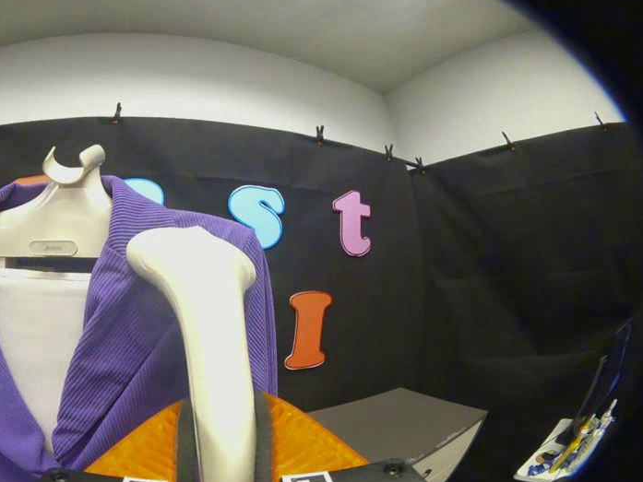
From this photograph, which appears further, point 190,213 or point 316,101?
point 316,101

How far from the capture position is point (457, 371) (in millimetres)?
1226

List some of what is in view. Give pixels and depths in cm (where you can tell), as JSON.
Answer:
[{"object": "black cloth wall", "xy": [506, 256]}, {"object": "garment steamer", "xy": [211, 340], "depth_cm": 11.8}, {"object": "pale hanger", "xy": [58, 210]}, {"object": "grey box", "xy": [404, 426], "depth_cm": 55.4}, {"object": "purple garment", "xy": [127, 340], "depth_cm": 20.5}]

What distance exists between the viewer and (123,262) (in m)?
0.219

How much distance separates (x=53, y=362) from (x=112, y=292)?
0.325 ft

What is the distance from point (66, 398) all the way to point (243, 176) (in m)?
1.048

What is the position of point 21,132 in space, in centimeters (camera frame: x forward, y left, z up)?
(67.0, 109.2, 58.0)

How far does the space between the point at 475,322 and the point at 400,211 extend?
0.713 m

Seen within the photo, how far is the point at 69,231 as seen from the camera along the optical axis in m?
0.217

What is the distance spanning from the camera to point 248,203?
107.2 cm

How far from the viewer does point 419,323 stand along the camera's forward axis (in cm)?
139.7

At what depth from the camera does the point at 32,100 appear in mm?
843

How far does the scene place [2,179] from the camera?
1.975ft

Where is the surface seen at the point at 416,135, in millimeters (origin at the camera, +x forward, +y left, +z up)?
(2276, -840, 983)

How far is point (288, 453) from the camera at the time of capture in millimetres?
77

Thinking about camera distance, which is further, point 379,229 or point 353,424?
point 379,229

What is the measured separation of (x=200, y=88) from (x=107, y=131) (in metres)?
0.781

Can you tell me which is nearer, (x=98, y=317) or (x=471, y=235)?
(x=98, y=317)
